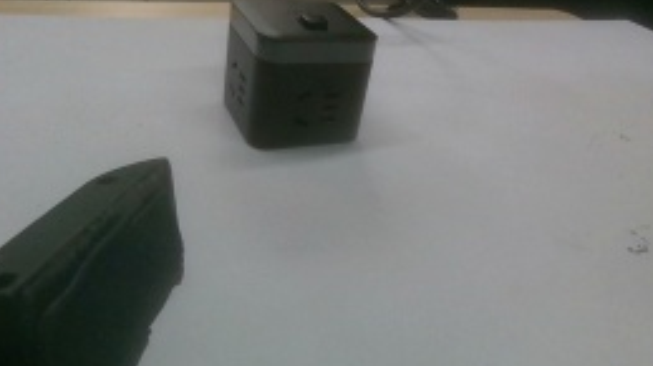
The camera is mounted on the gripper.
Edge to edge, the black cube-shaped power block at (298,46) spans 0.07 m.
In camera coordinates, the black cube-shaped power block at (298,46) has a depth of 0.24 m.
